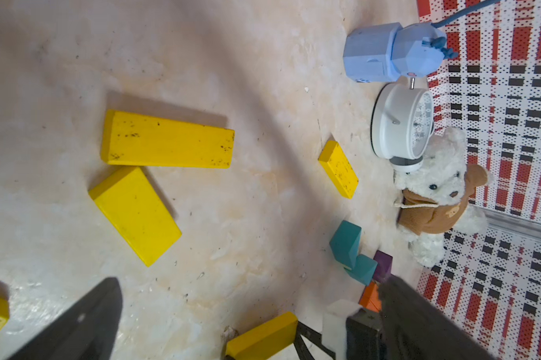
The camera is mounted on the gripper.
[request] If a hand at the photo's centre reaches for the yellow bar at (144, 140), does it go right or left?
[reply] Left.
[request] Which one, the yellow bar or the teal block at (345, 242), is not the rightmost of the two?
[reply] The yellow bar.
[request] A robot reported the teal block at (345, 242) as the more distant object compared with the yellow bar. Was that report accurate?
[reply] Yes.
